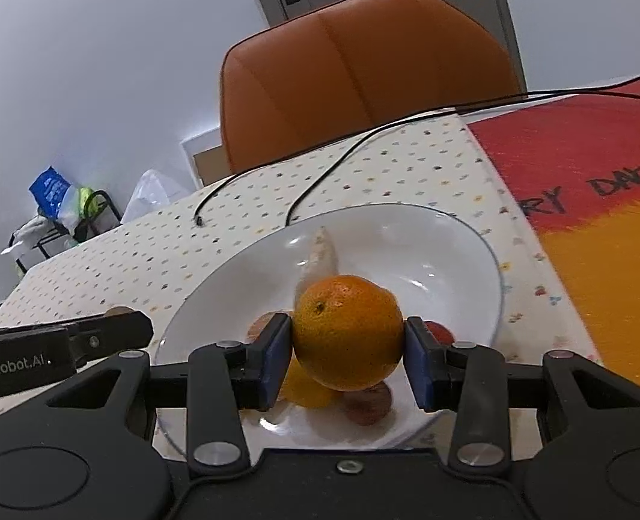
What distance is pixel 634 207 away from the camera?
0.257m

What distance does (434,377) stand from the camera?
3.84 inches

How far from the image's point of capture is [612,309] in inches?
8.16

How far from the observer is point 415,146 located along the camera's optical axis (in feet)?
1.487

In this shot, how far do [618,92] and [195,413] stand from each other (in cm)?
48.2

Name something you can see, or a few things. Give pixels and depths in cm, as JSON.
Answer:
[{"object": "orange", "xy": [348, 332], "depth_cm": 12.9}]

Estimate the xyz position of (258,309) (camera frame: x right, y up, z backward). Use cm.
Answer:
(-4.3, -3.4, -30.9)

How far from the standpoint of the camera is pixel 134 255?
0.502 metres

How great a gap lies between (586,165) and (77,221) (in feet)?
6.408

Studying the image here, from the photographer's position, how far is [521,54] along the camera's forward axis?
57.70 inches

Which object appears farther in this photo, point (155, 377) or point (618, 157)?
point (618, 157)

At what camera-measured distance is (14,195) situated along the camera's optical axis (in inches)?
76.24

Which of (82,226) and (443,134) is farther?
(82,226)

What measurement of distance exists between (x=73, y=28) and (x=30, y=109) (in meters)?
0.451

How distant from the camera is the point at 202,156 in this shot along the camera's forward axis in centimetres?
173.8

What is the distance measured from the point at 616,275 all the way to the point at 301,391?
190 mm

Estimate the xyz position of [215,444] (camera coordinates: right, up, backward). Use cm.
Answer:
(-1.6, -2.8, -6.3)

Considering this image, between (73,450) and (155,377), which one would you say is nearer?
(73,450)
